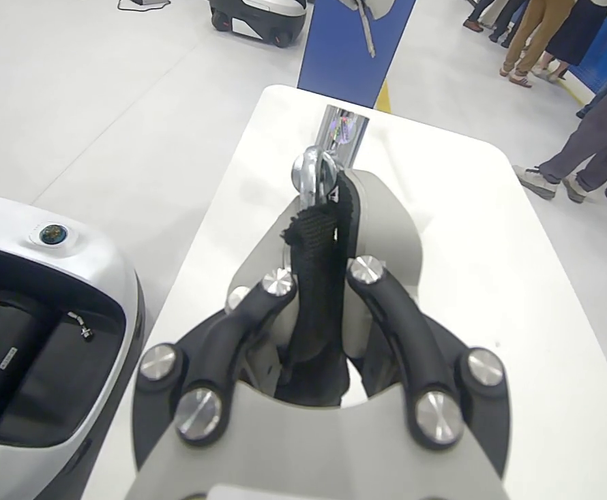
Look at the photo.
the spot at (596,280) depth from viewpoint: 1.49 metres.
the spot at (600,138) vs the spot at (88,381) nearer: The spot at (88,381).
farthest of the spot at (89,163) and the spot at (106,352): The spot at (89,163).
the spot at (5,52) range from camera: 1.67 metres.
